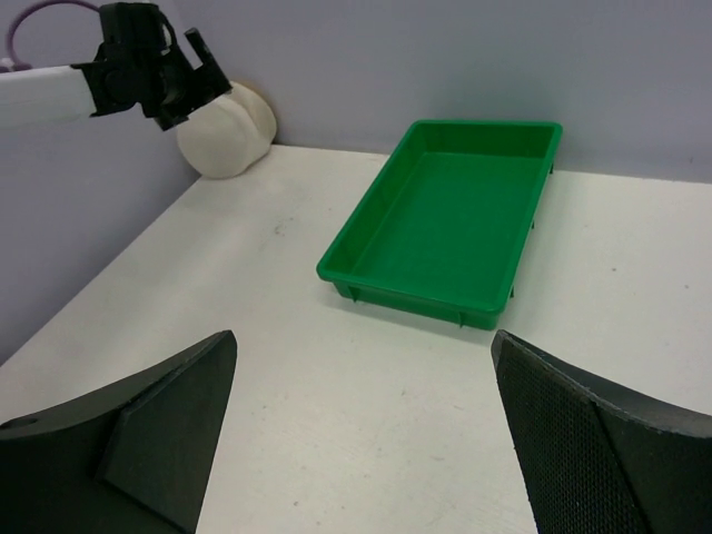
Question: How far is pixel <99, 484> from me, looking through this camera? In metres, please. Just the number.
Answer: 0.073

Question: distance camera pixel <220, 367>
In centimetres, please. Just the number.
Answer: 13.2

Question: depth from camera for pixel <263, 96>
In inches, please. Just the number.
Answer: 36.3

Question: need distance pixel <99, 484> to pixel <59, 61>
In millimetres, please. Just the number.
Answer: 884

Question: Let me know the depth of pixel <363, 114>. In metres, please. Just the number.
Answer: 0.829

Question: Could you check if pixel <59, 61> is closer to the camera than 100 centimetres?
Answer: Yes

